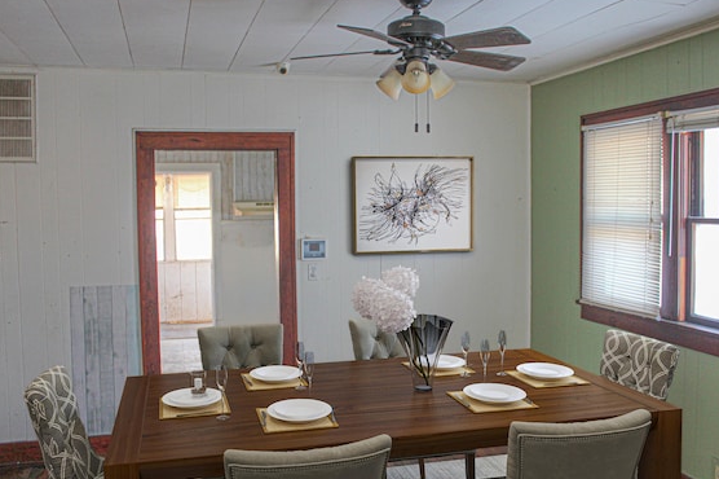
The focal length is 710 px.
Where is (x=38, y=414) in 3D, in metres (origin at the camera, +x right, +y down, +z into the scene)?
(-1.08, 0.59, 2.41)

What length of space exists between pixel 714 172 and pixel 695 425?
1248mm

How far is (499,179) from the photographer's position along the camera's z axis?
492cm

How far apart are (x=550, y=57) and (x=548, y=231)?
123 cm

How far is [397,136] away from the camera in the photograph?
15.5 feet

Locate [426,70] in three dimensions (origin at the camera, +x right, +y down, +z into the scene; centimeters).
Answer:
(25, -63, 263)

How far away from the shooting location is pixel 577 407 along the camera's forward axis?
2.58 metres

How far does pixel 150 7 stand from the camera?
9.69ft

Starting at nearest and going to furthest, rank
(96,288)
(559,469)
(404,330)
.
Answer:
(559,469), (404,330), (96,288)

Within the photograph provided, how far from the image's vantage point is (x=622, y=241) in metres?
3.99

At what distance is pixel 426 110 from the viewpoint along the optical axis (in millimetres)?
4749

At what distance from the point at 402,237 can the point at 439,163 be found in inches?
21.9

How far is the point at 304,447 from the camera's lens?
2.19 meters

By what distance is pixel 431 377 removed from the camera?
2.90m

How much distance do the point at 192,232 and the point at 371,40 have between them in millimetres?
5015

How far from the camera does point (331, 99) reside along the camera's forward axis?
15.2 feet

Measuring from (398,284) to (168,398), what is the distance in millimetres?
957

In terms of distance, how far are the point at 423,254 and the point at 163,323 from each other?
13.8ft

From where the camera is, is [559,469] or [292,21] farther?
[292,21]

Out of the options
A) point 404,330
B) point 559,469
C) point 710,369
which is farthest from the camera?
point 710,369

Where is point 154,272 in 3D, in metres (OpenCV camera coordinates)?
(-1.27, 0.20, 4.41)

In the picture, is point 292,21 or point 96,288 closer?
point 292,21

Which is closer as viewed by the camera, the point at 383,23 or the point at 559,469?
the point at 559,469
